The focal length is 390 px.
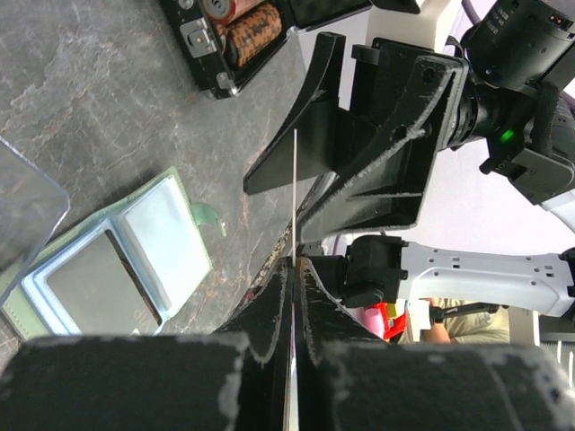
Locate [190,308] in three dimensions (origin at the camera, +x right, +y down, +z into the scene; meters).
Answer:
(-0.085, 0.082, 0.346)

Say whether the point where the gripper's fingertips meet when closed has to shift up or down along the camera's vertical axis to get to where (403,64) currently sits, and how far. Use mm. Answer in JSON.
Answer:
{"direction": "up", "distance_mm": 109}

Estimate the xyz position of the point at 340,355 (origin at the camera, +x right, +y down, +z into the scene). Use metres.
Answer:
(0.005, 0.012, 0.033)

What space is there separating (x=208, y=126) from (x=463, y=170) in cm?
51.7

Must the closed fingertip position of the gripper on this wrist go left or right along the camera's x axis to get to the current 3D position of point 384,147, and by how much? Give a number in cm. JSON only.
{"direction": "right", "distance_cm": 5.1}

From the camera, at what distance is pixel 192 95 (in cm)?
37.3

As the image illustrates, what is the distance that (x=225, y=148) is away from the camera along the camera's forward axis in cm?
41.8

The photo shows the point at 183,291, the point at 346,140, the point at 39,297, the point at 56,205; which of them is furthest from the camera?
the point at 183,291

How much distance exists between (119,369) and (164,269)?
0.281 metres

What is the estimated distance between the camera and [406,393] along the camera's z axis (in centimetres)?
3.0

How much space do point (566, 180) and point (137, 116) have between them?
1.105 ft

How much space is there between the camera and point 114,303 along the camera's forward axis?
259 mm

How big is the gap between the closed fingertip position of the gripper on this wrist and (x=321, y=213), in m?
0.073

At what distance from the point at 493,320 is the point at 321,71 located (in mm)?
1440

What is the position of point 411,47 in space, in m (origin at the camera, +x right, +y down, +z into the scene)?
(0.072, -0.098, 0.225)

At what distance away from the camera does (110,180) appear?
277 mm

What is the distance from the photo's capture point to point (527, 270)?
1.481ft

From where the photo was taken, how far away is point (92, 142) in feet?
0.874

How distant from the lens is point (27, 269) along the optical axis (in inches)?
8.61

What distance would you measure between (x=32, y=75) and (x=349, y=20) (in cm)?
52.9

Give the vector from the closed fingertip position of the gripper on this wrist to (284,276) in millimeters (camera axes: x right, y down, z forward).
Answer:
(-3, 0, -29)

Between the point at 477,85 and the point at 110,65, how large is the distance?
0.266 meters

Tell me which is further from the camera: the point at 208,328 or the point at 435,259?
the point at 435,259

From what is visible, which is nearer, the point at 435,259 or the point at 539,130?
the point at 539,130

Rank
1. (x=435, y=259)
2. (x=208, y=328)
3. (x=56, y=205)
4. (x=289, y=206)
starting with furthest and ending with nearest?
(x=289, y=206), (x=435, y=259), (x=208, y=328), (x=56, y=205)

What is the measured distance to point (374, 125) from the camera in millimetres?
260
